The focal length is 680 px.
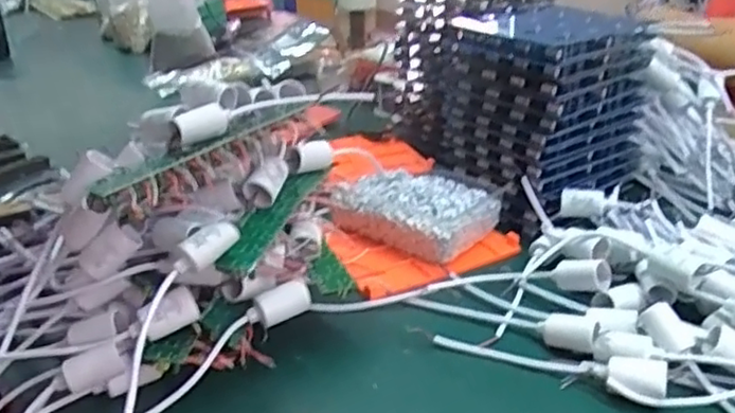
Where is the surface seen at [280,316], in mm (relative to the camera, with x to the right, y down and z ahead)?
(-75, 95, 588)

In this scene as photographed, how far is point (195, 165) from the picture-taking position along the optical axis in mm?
556

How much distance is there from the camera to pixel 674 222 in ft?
2.305

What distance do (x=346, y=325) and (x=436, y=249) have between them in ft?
0.448

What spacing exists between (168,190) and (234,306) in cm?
11.8

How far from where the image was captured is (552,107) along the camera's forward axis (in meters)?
0.720

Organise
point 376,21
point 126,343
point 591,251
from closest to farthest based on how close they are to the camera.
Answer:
point 126,343 < point 591,251 < point 376,21

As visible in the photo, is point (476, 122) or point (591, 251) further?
point (476, 122)

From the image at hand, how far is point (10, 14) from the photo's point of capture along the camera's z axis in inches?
100.45

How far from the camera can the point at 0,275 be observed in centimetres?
65.8

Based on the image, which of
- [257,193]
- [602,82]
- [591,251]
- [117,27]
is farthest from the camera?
[117,27]

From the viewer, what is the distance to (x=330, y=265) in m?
0.620

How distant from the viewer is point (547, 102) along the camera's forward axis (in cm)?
72.6

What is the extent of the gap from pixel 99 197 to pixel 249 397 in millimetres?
200

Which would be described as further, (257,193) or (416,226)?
(416,226)

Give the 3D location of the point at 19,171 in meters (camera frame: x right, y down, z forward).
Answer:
(-0.514, -0.052, 1.008)

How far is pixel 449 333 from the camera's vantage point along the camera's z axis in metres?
0.624

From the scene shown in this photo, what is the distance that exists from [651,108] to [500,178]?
223mm

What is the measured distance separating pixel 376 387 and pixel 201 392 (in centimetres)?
14.4

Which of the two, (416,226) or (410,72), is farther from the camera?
(410,72)

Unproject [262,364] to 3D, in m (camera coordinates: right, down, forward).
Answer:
(-0.089, 0.134, 0.578)

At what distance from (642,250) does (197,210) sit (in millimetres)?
419

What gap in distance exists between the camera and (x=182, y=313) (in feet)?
1.814
